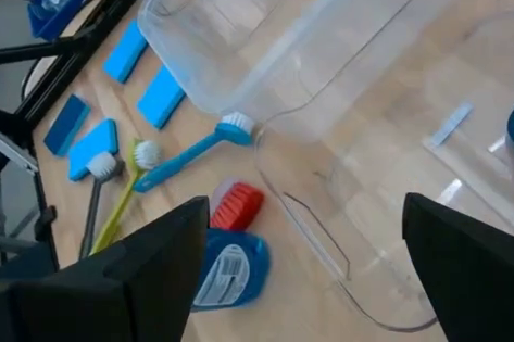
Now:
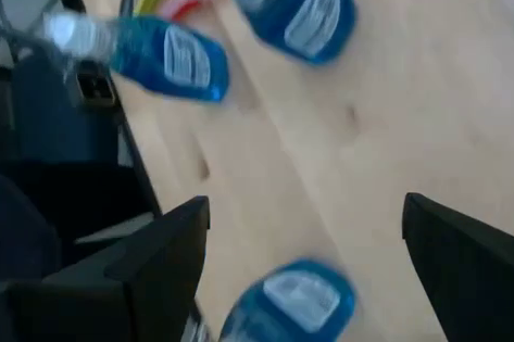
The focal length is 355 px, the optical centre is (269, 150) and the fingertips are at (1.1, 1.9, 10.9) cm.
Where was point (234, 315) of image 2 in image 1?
out of view
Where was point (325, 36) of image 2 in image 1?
[238, 287]
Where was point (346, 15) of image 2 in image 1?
[259, 263]
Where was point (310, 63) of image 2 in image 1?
[232, 307]
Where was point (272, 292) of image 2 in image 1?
out of view
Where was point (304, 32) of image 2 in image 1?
[214, 294]
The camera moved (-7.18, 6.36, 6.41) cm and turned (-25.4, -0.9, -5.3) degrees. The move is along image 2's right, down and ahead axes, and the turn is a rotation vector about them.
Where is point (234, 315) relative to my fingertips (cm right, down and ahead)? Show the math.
Same point in image 1: out of view, so can't triangulate
Depth by eye ≈ 23.6 cm
Right of the camera = (x - centre x) × depth / focal length = (234 - 269) × 23.6 / 355 = -2.3 cm
Down from the camera = (y - centre y) × depth / focal length = (315 - 150) × 23.6 / 355 = 11.0 cm
Offset = (right, down, depth) - fingertips = (-2.3, 11.0, 23.6) - (1.1, 1.9, 10.9) = (-3.4, 9.1, 12.7) cm
Is that point where the fingertips would close? no
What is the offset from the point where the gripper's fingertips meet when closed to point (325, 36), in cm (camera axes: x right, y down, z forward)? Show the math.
Same point in image 1: (238, 287)
Lens distortion: small
With the camera's turn undone = (238, 287) rotated by (25.4, 0.9, 5.3) degrees = (241, 121)
Disparity in y = 121 - 36 = 85 px
Pixels from centre = 121 - 150 = -29 px
Depth = (focal length × move down - pixels from centre × move ahead) / disparity = (355 × 6.36 - (-29) × 6.41) / 85 = (2257.8 - (-185.89)) / 85 = 2443.69 / 85 = 28.7 cm
Right of the camera = (x - centre x) × depth / focal length = (325 - 269) × 28.7 / 355 = 4.5 cm
Down from the camera = (y - centre y) × depth / focal length = (36 - 150) × 28.7 / 355 = -9.2 cm
Offset = (right, down, depth) - fingertips = (4.5, -9.2, 28.7) - (1.1, 1.9, 10.9) = (3.4, -11.1, 17.8) cm
Is that point where the fingertips would close? no
